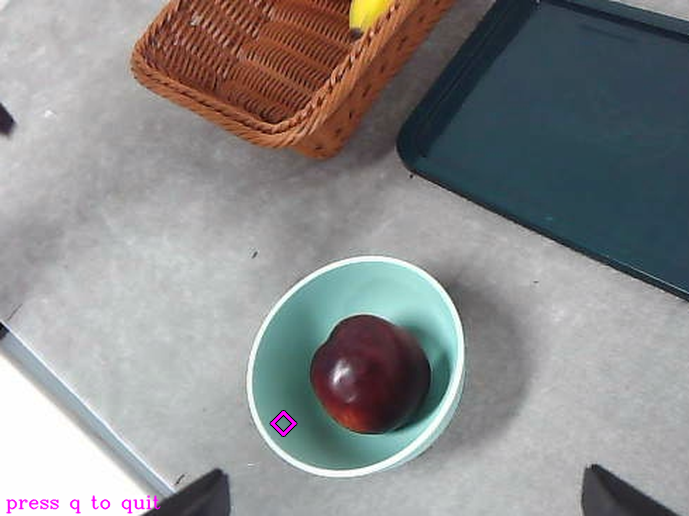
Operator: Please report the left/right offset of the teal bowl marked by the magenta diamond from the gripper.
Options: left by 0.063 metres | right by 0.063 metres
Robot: left by 0.063 metres
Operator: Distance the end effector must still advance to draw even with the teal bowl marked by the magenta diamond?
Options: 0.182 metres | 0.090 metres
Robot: 0.182 metres
